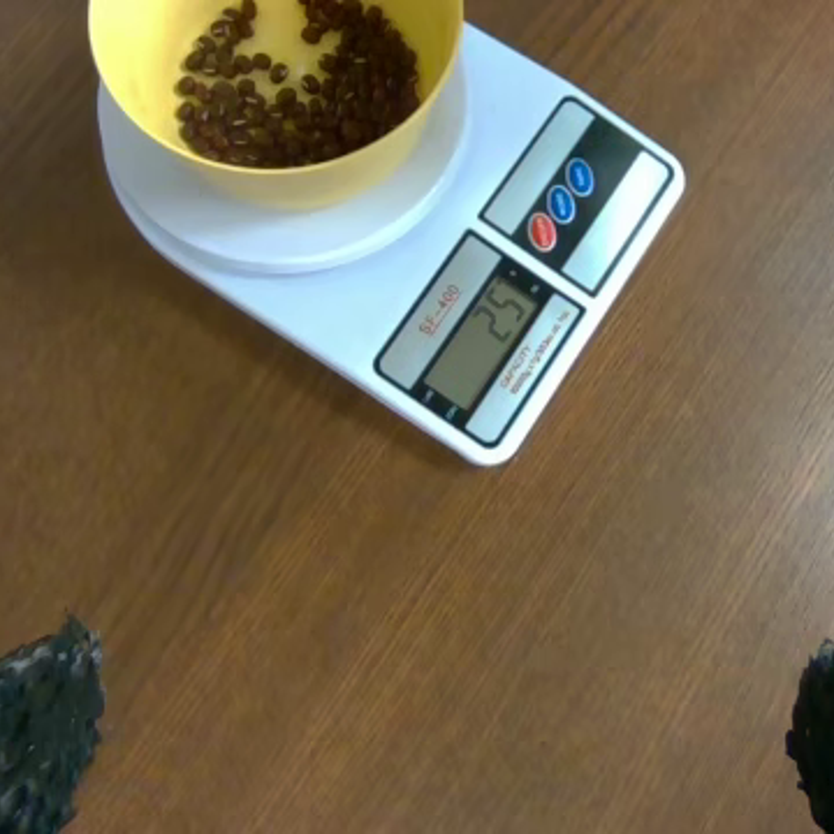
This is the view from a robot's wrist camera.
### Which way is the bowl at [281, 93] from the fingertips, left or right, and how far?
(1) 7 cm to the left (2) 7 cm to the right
(1)

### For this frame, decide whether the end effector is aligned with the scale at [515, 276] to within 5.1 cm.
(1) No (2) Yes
(2)

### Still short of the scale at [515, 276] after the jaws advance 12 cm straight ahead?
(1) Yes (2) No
(1)

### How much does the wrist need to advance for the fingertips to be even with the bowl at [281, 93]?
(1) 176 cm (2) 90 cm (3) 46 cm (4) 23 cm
(4)

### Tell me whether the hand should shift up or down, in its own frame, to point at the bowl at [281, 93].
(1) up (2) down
(1)

